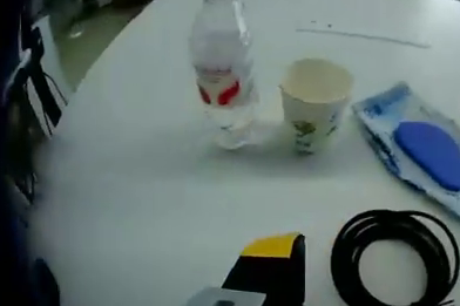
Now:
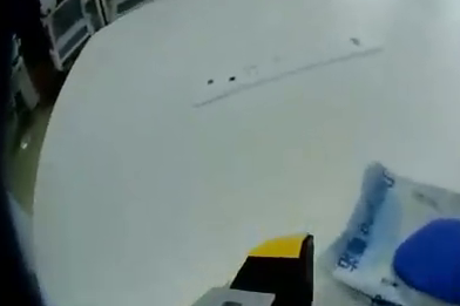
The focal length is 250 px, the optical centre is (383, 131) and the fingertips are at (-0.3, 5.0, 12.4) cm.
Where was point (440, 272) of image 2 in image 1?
[421, 146]
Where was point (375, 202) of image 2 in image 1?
[395, 97]
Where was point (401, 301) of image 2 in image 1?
[390, 147]
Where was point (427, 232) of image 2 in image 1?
[420, 126]
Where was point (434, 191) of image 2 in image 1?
[433, 111]
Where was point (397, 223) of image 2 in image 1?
[404, 111]
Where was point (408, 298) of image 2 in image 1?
[395, 149]
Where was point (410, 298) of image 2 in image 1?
[396, 149]
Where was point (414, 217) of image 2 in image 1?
[414, 115]
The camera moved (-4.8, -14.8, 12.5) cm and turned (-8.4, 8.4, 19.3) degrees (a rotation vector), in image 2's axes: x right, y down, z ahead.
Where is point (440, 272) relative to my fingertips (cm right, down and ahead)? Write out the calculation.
Same point in image 1: (421, 146)
Lens distortion: too large to triangulate
Depth by eye ≈ 17.7 cm
Right of the camera ≈ 4.7 cm
Down from the camera ≈ 11.5 cm
Offset = (right, down, depth) − fingertips = (4.7, 11.5, 17.7) − (-0.3, 5.0, 12.4) = (5.0, 6.5, 5.3) cm
Would the fingertips close on that exact spot? no
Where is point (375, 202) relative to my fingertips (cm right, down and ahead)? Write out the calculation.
Same point in image 1: (395, 97)
Lens distortion: small
With the camera's turn undone = (395, 97) rotated by (8.4, -8.4, -19.3) degrees = (340, 63)
Disparity in y = 63 − 202 = -139 px
Pixels from centre = 63 − 131 = -68 px
Depth = (focal length × move down − pixels from centre × move ahead) ÷ disparity = (250 × (-14.8) − (-68) × 12.5) ÷ (-139) = (-3700 − (-850)) ÷ (-139) = -2850 ÷ (-139) = 20.5 cm
Right of the camera ≈ -0.7 cm
Down from the camera ≈ 6.0 cm
Offset = (right, down, depth) − fingertips = (-0.7, 6.0, 20.5) − (-0.3, 5.0, 12.4) = (-0.4, 1.0, 8.1) cm
Would the fingertips close on that exact spot? no
